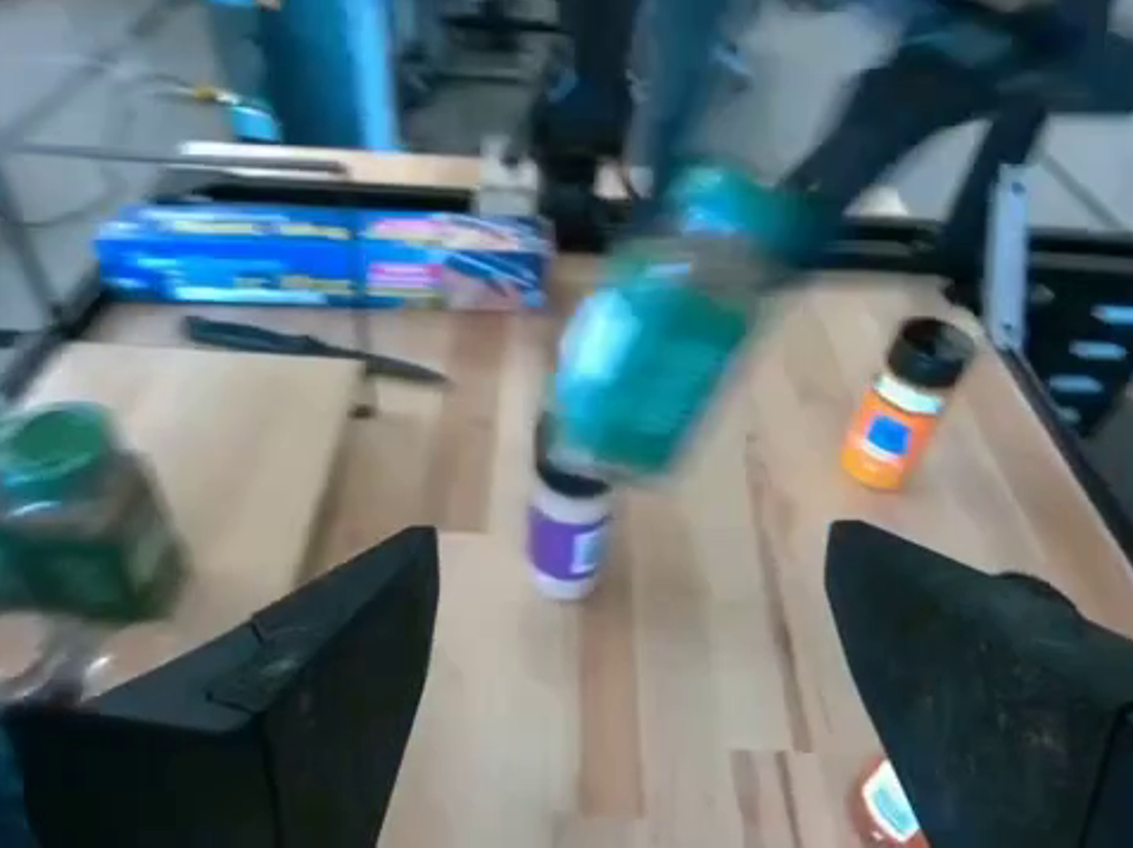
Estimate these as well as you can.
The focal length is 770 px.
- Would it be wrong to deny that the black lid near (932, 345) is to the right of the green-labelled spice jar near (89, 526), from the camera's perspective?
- Yes
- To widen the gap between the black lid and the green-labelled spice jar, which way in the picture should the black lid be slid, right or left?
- Right
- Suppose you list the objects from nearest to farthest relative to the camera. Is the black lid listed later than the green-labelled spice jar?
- Yes
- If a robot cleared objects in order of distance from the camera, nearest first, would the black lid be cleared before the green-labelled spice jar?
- No
